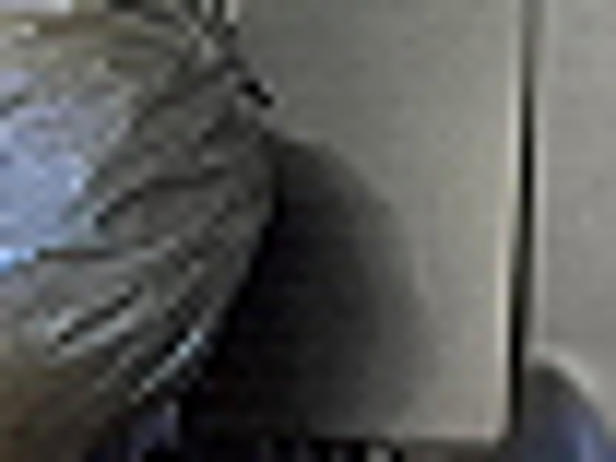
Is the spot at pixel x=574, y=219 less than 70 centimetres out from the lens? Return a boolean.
True
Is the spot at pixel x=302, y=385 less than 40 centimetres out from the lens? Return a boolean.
False
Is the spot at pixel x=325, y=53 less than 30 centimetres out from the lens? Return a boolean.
False
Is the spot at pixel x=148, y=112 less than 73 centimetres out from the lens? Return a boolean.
True
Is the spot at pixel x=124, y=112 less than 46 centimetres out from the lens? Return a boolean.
True
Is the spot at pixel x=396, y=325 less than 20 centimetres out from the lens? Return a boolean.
False
